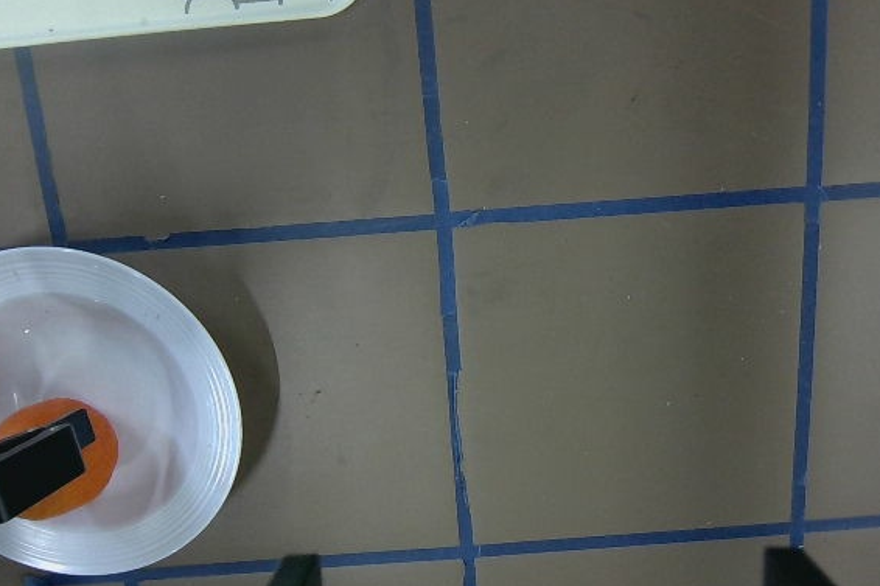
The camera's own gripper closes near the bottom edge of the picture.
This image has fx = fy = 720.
What lateral correction lines the TCP up with the plate at (78, 325), in metres?
left 0.272 m

Please estimate how far the plate at (78, 325) lies ahead of the gripper tips along its pointing axis. Answer in metres.
0.303 m

Camera frame question: should the TCP go up or down to point at the plate at (78, 325)?
up

